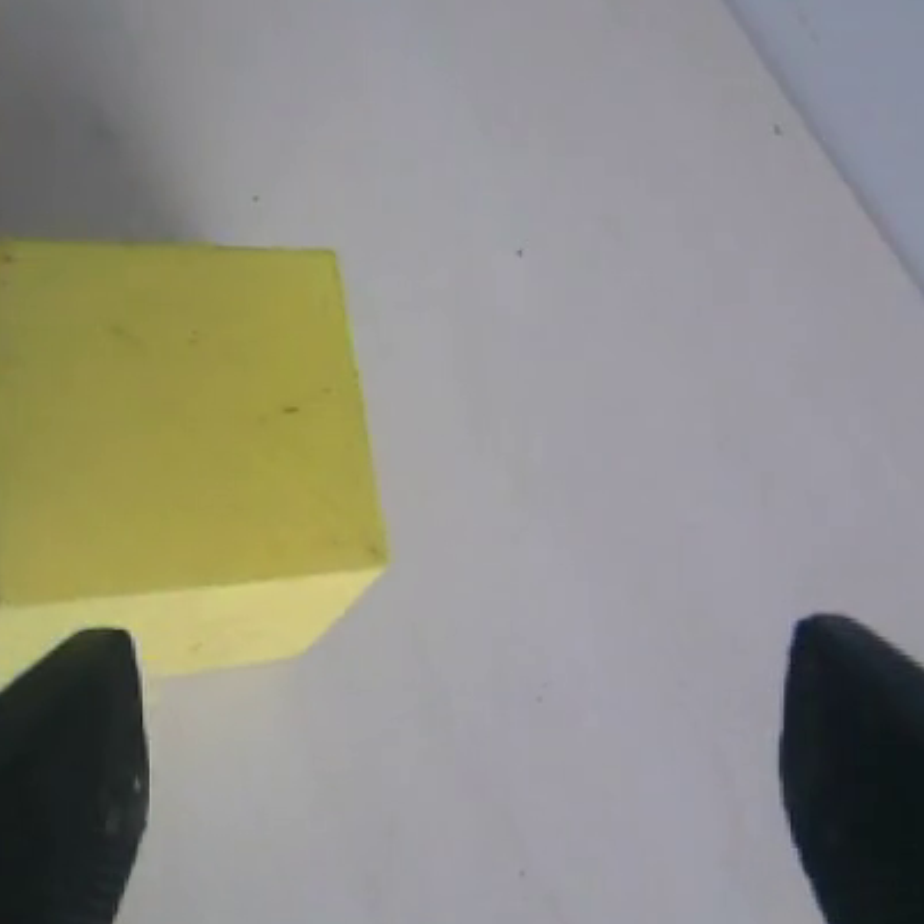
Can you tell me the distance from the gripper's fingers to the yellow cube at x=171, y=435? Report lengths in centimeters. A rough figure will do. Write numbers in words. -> Eight centimetres.
